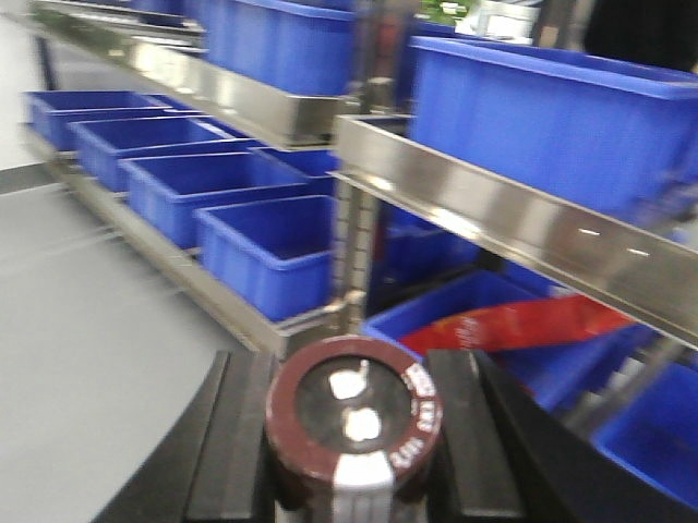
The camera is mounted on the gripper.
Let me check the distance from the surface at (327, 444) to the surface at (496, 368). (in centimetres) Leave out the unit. 4.4
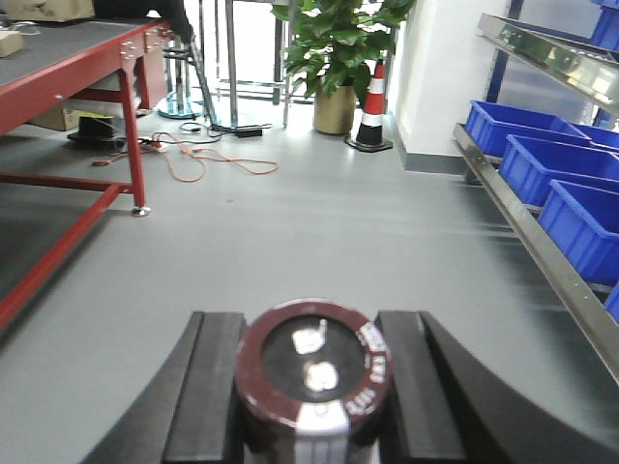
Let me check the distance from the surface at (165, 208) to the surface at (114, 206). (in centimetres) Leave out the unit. 22.9
